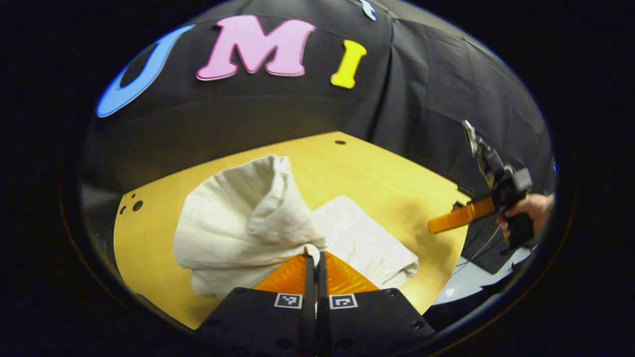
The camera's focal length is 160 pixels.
> the depth at the spot at pixel column 377, row 264? Measure in centimeters.
17.0 centimetres.
> Not the pixel distance, the real one: how far is the spot at pixel column 377, row 264 from the spot at pixel column 390, row 140? Measure in centimeters.
98.3 centimetres.
> How much distance separates the camera from the spot at pixel column 304, row 148? Measure in centimeters.
60.1 centimetres.
> Range to the spot at pixel column 202, row 158? Measure in centimeters.
43.8 centimetres.
> So is the spot at pixel column 390, row 140 further from the camera than 40 centimetres, would you say? Answer yes or no.
Yes.
> What depth does the camera see the spot at pixel column 271, row 117 at? Measure in centimeters.
50.0 centimetres.
> Tell me the distance between the spot at pixel column 408, row 231 and the spot at pixel column 271, row 117. Measure in centimeters.
55.8 centimetres.
